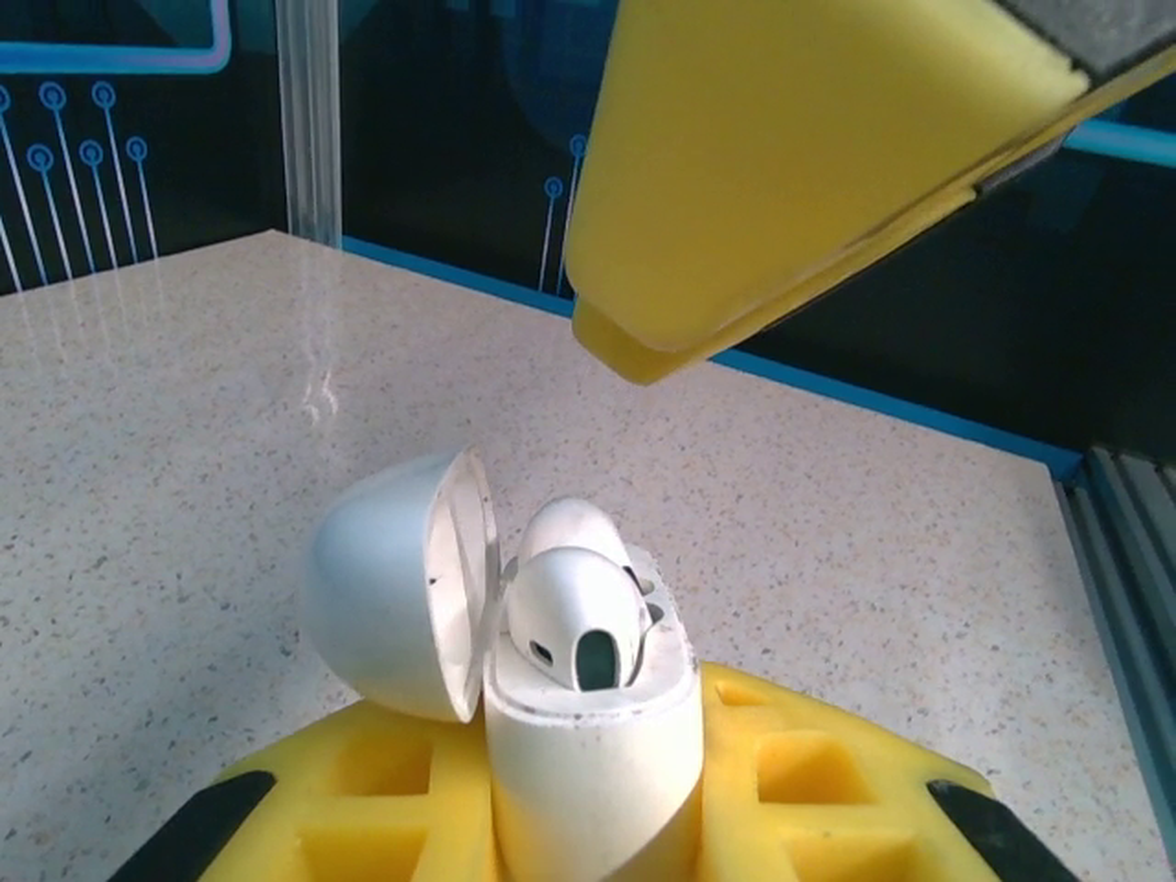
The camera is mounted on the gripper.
### If the left half of the photo were blacked out, could you still see the case lid?
no

### Which way should the case lid be pushed to move it toward the nearest side edge of the photo, left or right?
left

